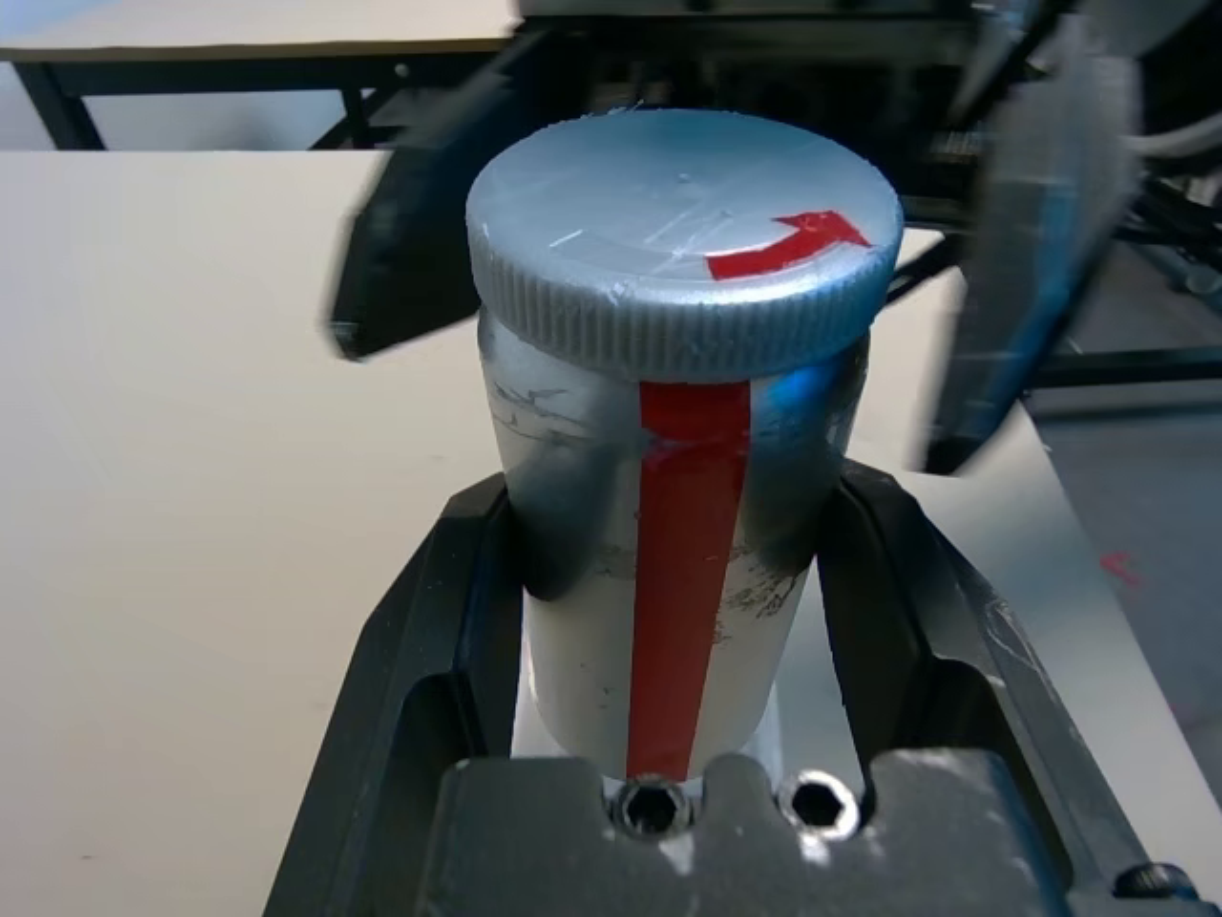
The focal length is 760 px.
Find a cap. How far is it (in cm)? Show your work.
Pixel: (673, 243)
Endpoints: (470, 245), (898, 245)
Span in the image = 898 - 470 = 428 px
Physical span ≈ 4.9 cm
Depth = focal length * physical span / span in the image = 760 * 4.9 / 428 = 8.7 cm
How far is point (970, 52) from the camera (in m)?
0.134
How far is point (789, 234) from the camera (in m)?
0.084
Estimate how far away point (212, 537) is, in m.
0.300
